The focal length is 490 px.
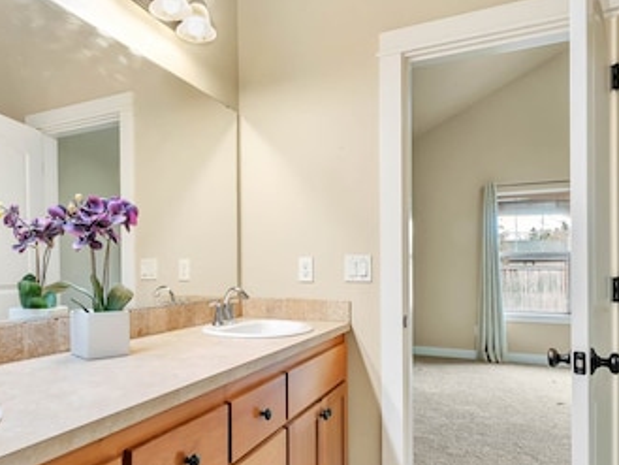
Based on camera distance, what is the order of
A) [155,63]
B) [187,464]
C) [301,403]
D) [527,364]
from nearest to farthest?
[187,464], [301,403], [155,63], [527,364]

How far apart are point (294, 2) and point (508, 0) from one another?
889 mm

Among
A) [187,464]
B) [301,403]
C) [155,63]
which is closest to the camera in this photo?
[187,464]

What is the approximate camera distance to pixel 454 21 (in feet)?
6.77

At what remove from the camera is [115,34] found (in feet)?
5.58

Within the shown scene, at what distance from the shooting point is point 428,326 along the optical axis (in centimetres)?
625

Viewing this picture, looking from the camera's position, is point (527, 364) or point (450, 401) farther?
point (527, 364)

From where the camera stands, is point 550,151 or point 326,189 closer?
point 326,189

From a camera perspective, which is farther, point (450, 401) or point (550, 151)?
point (550, 151)

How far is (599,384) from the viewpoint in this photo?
1.56m

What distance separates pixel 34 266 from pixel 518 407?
385 cm

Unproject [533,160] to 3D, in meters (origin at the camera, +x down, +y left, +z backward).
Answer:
(-0.75, -2.36, -5.89)

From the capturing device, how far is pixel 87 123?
1.60 metres

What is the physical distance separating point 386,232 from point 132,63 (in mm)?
1191

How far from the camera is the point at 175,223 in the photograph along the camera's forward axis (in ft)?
6.47

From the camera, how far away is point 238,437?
1173 mm

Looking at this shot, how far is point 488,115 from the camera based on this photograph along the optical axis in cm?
610

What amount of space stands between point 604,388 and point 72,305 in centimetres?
169

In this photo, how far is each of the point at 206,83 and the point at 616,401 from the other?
1.96m

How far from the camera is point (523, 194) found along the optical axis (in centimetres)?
598

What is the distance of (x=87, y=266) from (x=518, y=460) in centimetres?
268

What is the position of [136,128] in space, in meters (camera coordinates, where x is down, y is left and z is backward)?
(-0.39, 0.68, -1.82)

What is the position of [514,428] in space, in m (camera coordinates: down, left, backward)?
(1.35, -1.35, -3.53)
